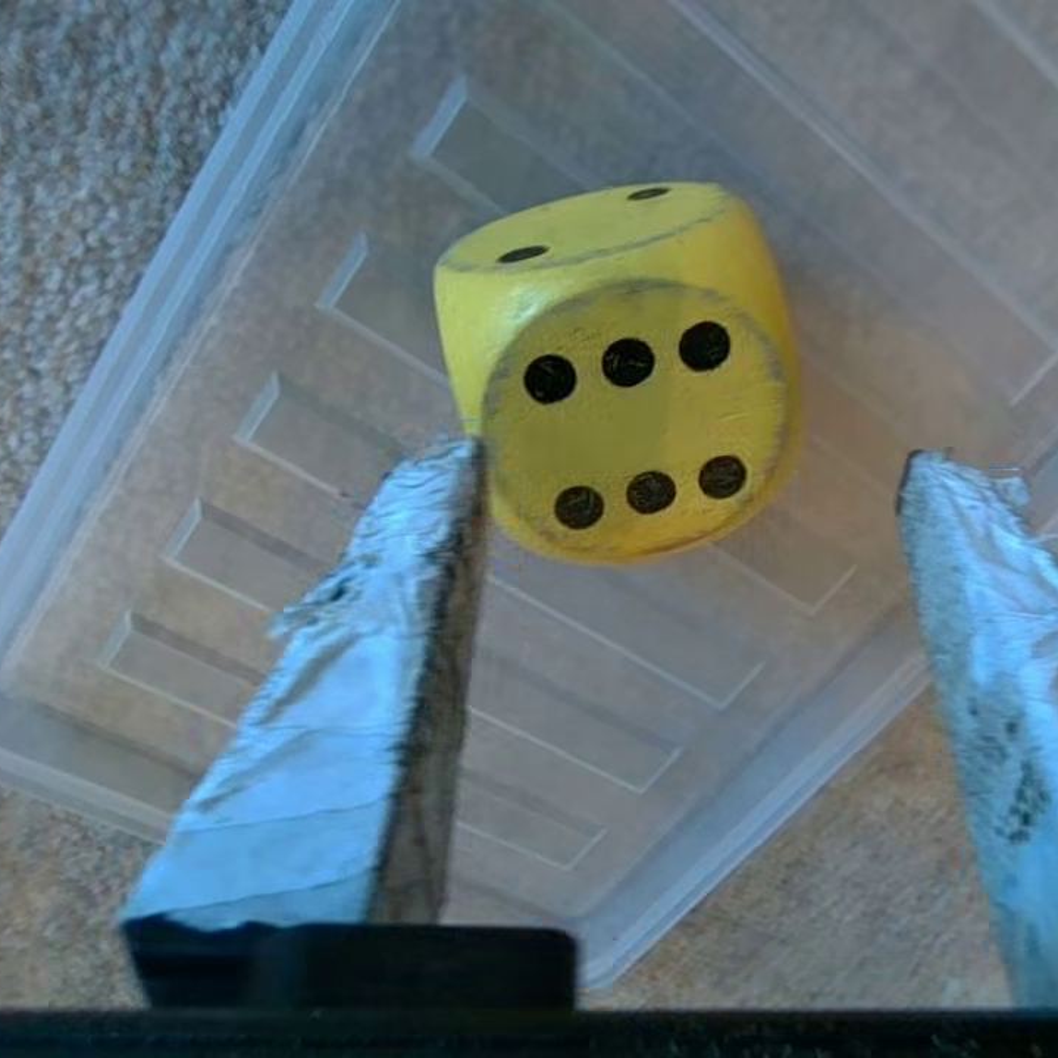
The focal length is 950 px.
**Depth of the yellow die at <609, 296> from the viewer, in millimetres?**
131 mm

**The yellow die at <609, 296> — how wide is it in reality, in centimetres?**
4.9 cm

